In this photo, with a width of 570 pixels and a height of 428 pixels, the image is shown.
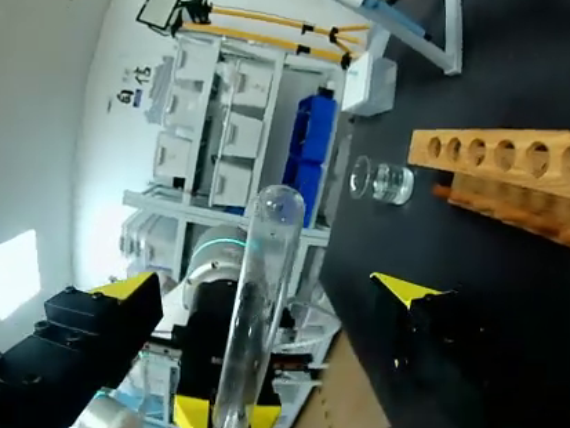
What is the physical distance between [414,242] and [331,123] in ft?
4.842

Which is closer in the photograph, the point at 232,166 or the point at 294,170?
the point at 232,166

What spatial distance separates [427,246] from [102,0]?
2.927m

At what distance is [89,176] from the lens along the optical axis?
2.212 meters

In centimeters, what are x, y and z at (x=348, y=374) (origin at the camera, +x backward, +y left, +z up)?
(-190.8, -48.3, -121.4)

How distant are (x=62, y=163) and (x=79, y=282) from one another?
129.3 centimetres

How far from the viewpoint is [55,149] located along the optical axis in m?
1.829

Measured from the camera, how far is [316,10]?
203.1 centimetres

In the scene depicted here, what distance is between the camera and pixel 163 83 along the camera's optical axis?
6.829ft

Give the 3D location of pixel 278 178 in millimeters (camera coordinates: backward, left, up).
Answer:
(-2403, 57, 292)

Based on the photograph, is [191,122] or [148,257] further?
[148,257]

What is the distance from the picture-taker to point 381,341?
409 mm

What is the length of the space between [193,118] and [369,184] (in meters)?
1.600

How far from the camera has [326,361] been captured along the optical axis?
236.1 centimetres

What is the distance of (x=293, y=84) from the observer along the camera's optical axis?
7.204 ft

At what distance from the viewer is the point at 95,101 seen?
2.047m
